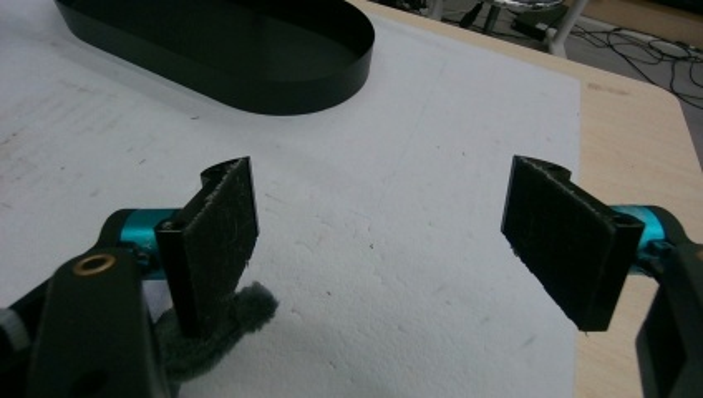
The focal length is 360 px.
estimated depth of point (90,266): 67 millimetres
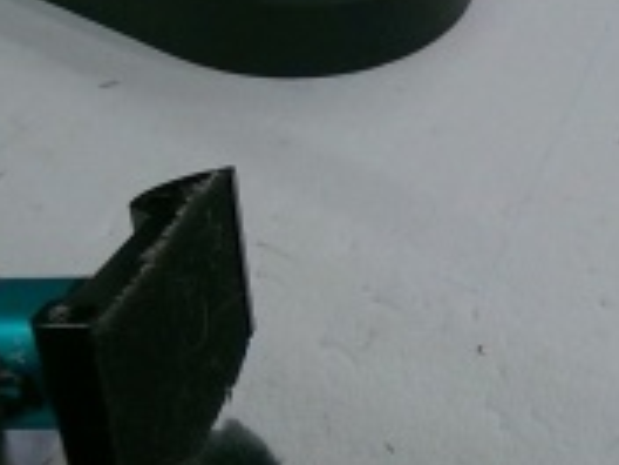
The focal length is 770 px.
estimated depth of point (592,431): 181 millimetres
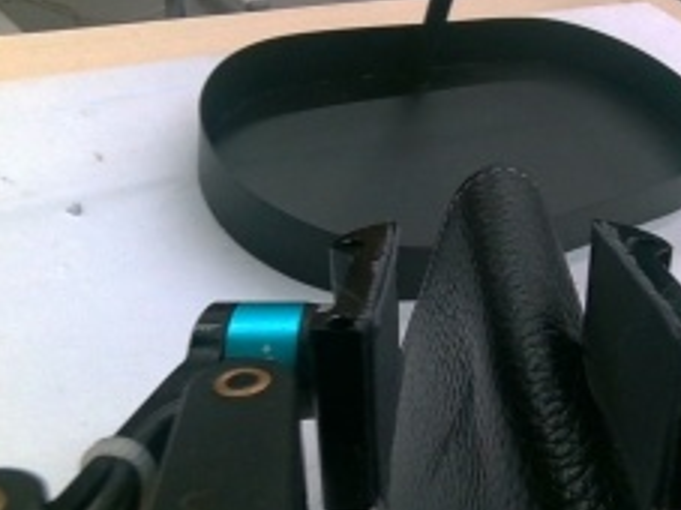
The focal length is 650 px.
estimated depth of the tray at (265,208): 241 millimetres
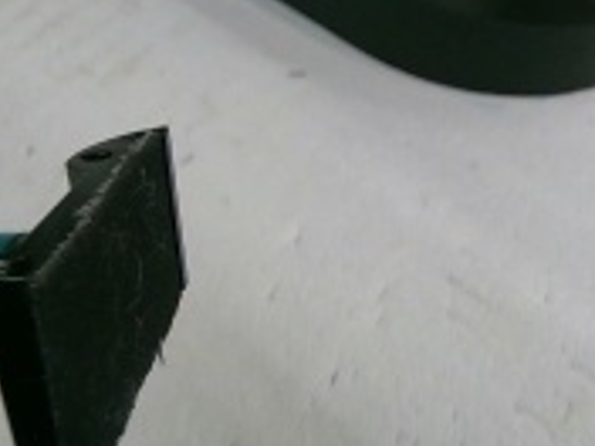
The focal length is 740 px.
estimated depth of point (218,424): 169 millimetres
